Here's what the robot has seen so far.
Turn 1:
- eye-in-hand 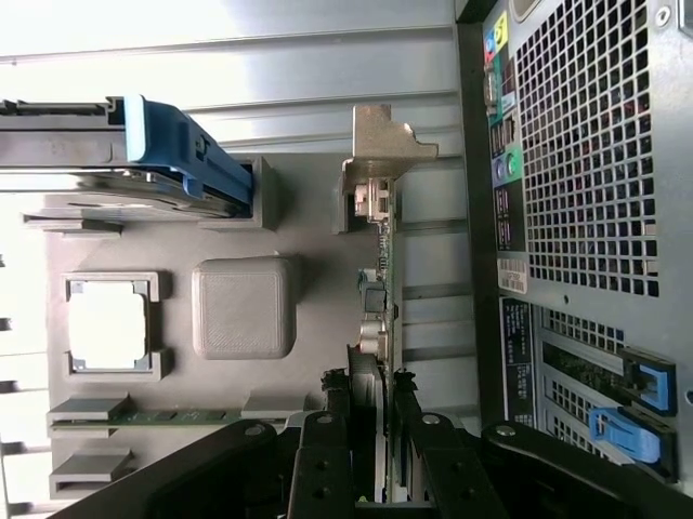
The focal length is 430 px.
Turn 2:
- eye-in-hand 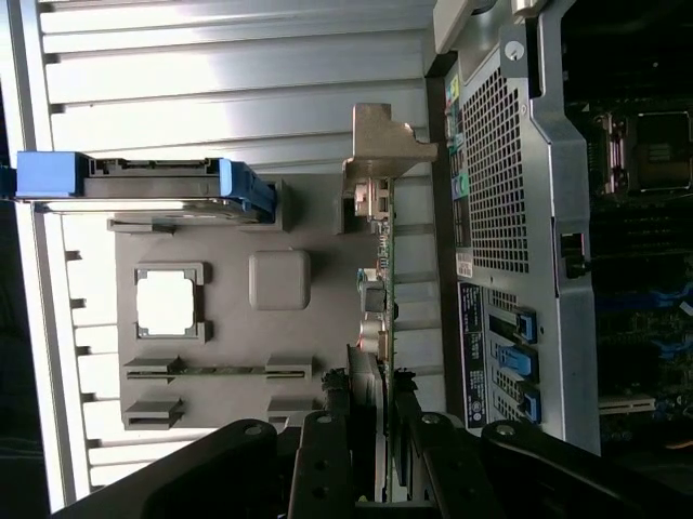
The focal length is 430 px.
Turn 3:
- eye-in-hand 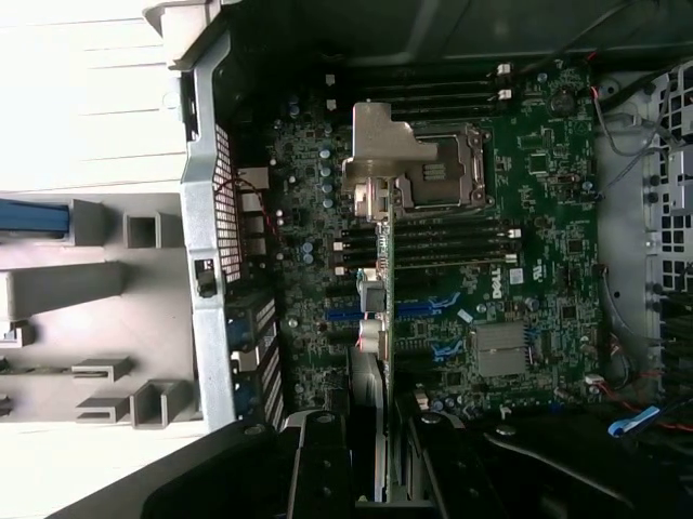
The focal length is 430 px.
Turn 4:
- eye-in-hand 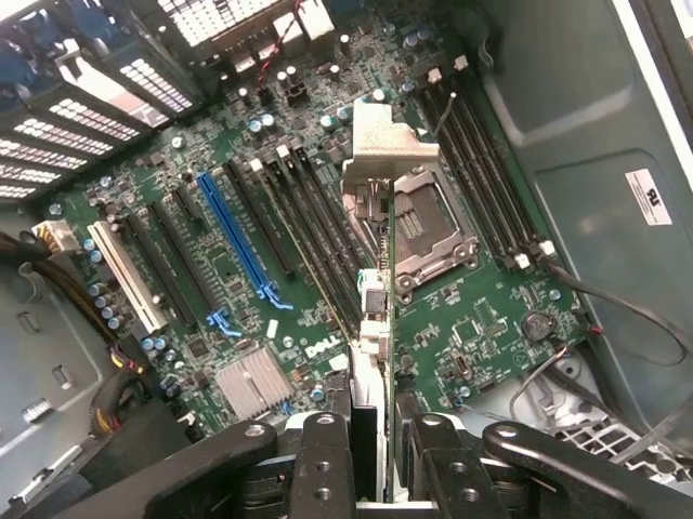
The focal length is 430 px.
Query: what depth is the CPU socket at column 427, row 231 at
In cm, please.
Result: 31.2
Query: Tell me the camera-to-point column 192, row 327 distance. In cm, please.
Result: 31.6
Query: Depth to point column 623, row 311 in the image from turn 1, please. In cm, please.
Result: 14.3
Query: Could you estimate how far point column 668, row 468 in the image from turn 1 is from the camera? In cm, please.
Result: 12.7
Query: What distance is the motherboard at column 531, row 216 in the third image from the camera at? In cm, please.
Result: 37.0
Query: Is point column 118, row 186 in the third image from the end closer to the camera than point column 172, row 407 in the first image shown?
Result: yes
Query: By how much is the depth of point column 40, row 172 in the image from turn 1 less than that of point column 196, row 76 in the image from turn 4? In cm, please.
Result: 16.7
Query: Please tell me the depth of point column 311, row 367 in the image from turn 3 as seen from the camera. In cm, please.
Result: 37.5
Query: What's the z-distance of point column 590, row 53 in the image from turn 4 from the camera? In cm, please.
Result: 20.5
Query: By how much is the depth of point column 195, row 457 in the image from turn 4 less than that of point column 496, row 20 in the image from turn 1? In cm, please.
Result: 13.6
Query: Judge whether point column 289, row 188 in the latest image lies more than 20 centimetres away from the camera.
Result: yes
